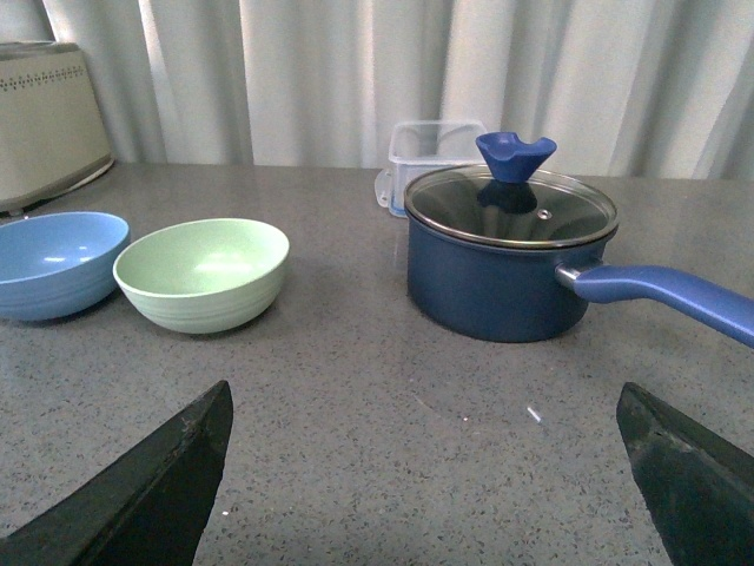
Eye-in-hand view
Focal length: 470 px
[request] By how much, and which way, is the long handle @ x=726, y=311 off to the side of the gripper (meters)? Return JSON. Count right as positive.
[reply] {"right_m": 0.172}
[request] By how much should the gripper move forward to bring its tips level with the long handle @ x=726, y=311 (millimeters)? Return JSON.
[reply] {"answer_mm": 127}
